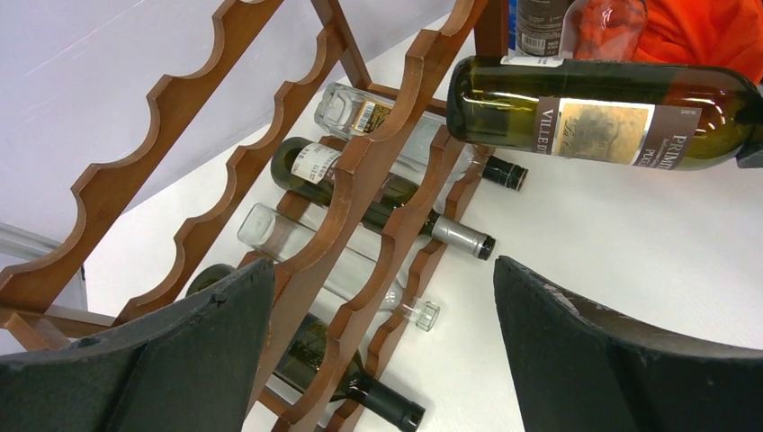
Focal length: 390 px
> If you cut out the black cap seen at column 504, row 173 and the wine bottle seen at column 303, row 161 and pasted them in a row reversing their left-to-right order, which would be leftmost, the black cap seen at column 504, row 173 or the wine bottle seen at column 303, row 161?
the black cap
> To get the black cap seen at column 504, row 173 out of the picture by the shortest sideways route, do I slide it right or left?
right
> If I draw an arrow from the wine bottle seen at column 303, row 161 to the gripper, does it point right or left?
right
